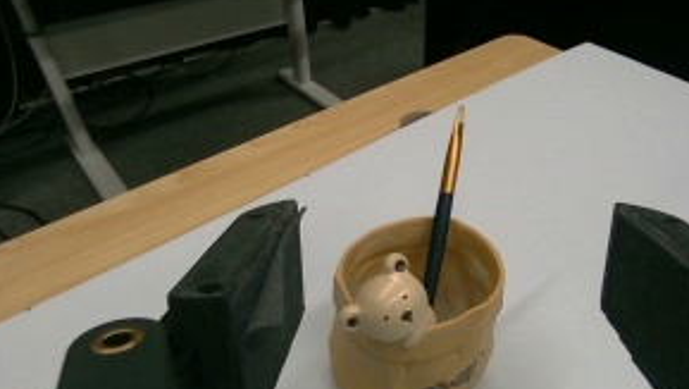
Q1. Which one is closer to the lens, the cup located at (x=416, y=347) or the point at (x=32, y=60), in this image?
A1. cup located at (x=416, y=347)

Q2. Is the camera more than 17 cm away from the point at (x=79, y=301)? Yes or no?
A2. yes

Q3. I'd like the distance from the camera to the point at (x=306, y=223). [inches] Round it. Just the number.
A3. 15

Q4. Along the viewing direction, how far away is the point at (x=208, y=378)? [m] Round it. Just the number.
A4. 0.07

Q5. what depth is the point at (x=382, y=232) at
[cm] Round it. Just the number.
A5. 25

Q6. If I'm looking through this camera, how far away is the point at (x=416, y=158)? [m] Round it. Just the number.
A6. 0.43

